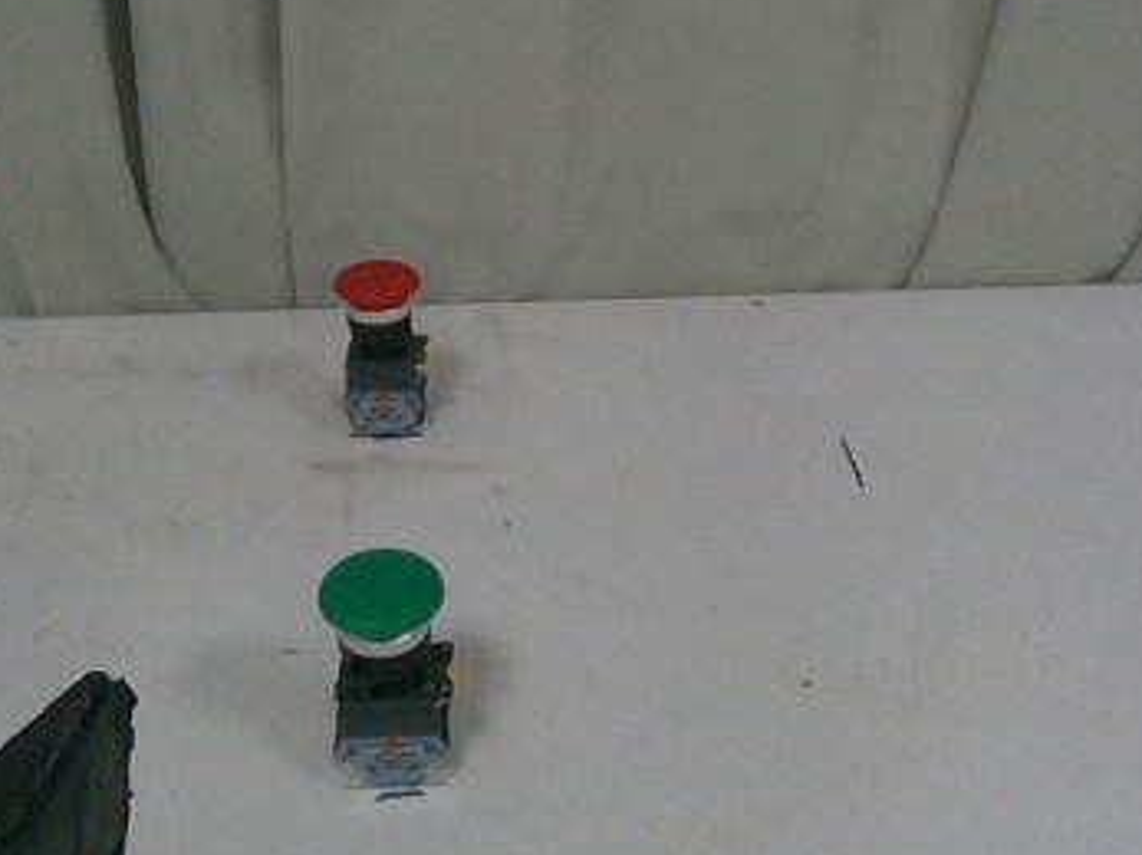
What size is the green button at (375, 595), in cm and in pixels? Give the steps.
Physical size ≈ 3.7 cm
Endpoints: (320, 595), (442, 595)
Size in the image = 442 − 320 = 122 px
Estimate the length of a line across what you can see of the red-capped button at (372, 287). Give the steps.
Physical size ≈ 3.6 cm
Endpoints: (337, 287), (419, 287)
Size in the image = 419 − 337 = 82 px
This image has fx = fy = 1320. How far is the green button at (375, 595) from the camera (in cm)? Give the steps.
Depth = focal length × physical size / size in the image = 1320 × 3.7 / 122 = 40.0 cm
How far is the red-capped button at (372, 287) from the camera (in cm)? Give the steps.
Depth = focal length × physical size / size in the image = 1320 × 3.6 / 82 = 58.0 cm
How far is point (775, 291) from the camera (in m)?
0.72
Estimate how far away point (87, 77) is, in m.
0.61
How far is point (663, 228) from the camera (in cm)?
69.0
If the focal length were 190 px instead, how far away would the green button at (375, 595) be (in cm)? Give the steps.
Depth = focal length × physical size / size in the image = 190 × 3.7 / 122 = 5.8 cm
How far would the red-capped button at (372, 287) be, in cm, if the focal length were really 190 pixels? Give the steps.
Depth = focal length × physical size / size in the image = 190 × 3.6 / 82 = 8.3 cm
